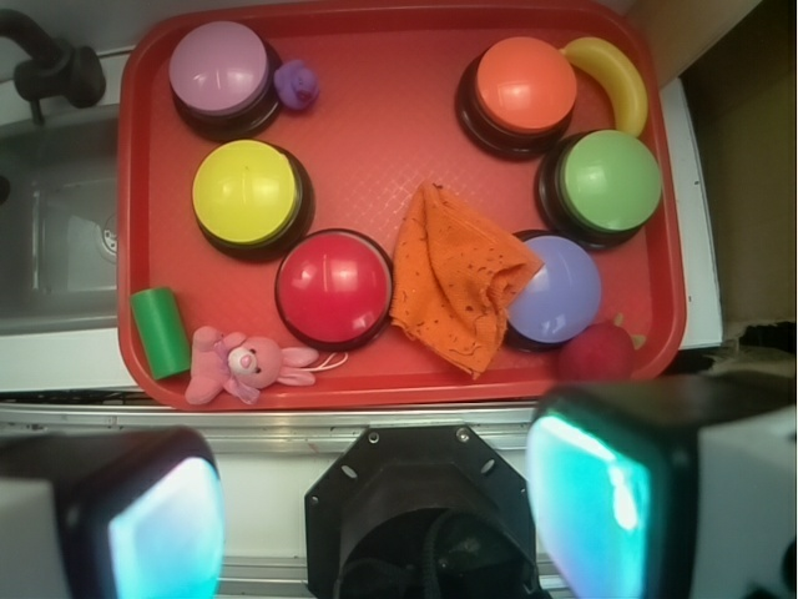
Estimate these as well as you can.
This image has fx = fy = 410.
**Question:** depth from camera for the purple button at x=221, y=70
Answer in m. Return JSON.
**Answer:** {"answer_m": 0.275}

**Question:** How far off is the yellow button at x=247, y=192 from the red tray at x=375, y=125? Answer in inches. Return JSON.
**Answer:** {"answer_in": 4.4}

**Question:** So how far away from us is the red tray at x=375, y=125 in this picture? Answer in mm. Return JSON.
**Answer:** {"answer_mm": 308}

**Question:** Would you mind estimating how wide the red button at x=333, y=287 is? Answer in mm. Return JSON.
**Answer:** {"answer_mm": 77}

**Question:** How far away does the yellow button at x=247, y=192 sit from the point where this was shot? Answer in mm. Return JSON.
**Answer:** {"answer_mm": 270}

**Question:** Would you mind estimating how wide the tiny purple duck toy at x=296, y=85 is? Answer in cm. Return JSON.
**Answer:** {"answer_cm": 2.9}

